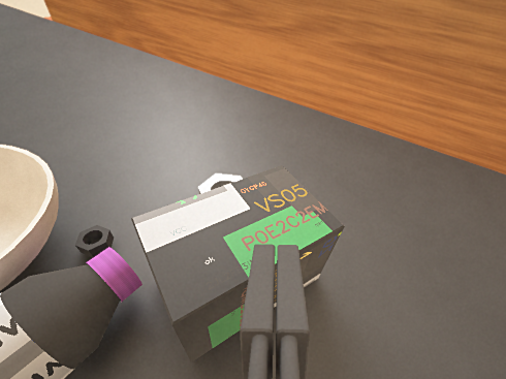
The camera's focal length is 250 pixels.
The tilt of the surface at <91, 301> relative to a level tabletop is 53°.
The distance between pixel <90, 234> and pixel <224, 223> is 5 inches.
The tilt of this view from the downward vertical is 46°.
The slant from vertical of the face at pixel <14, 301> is 82°.
